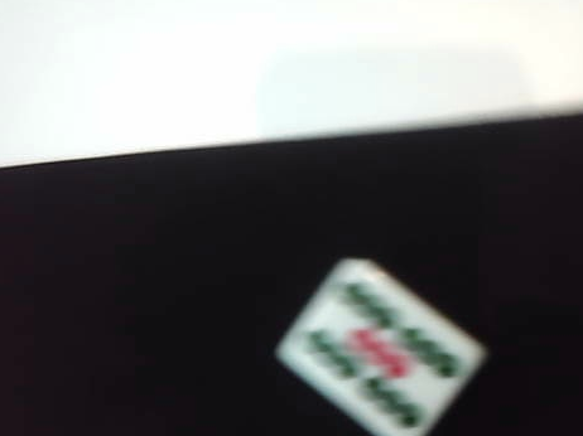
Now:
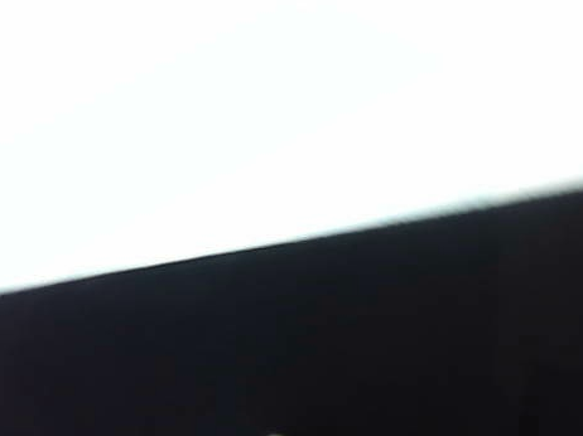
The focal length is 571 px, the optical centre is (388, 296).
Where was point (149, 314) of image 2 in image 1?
[275, 173]
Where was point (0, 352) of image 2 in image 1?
[151, 194]
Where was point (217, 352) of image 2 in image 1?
[325, 204]
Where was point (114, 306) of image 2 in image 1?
[247, 166]
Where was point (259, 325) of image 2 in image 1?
[359, 187]
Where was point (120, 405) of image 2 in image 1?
[245, 239]
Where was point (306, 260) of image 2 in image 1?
[399, 141]
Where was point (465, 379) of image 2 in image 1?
[509, 234]
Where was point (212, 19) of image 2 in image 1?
out of view
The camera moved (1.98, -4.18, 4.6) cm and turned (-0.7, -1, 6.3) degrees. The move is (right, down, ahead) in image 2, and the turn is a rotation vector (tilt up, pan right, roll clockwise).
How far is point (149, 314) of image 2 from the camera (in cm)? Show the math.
Match in image 1: (275, 173)
Lens distortion: small
Corrected for the turn = (275, 173) rotated by (0.7, 1, -6.3) degrees = (272, 179)
Disparity in y = 179 - 314 = -135 px
Pixels from centre = 179 - 296 = -117 px
Depth = (focal length × move down - pixels from centre × move ahead) / disparity = (571 × (-4.18) - (-117) × 4.6) / (-135) = (-2386.78 - (-538.2)) / (-135) = -1848.58 / (-135) = 13.7 cm
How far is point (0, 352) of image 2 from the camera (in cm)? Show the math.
Match in image 1: (151, 194)
Lens distortion: small
Corrected for the turn = (151, 194) rotated by (0.7, 1, -6.3) degrees = (152, 214)
Disparity in x = 152 - 0 = 152 px
Pixels from centre = 152 - 388 = -236 px
Depth = (focal length × move right - pixels from centre × move ahead) / disparity = (571 × 1.98 - (-236) × 4.6) / 152 = (1130.58 - (-1085.6)) / 152 = 2216.18 / 152 = 14.6 cm
